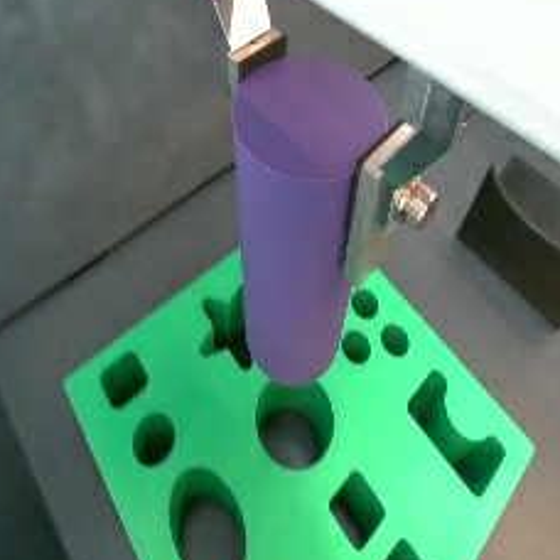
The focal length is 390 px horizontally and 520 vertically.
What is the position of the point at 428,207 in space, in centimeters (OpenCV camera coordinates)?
(4.3, -1.6, 11.0)

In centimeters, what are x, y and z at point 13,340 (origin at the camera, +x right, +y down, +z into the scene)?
(-22.4, 3.8, 32.1)

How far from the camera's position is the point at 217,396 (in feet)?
0.85

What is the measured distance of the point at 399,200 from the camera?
0.11m

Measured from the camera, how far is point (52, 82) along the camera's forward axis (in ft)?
1.09

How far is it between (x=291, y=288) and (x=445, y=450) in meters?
0.20

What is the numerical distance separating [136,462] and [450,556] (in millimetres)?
194

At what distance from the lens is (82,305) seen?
0.34 meters

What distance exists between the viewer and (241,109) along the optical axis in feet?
0.42

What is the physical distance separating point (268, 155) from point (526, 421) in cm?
32.0

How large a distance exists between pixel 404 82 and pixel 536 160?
0.630 feet

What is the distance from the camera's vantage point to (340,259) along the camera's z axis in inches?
5.58

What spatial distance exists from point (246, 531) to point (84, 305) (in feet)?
0.71

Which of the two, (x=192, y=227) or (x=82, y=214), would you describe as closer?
(x=82, y=214)

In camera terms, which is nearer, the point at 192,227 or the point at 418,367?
the point at 418,367

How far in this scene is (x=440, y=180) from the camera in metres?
0.46

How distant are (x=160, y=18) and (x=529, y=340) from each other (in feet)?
1.40

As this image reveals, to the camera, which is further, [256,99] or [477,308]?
[477,308]

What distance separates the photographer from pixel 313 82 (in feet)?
0.45

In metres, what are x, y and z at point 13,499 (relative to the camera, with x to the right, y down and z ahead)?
(-0.167, 0.104, 0.240)

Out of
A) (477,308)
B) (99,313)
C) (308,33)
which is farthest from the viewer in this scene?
(308,33)

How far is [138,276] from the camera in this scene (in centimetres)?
36.1

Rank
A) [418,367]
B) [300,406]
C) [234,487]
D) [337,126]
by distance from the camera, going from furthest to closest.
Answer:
[300,406] > [418,367] > [234,487] > [337,126]
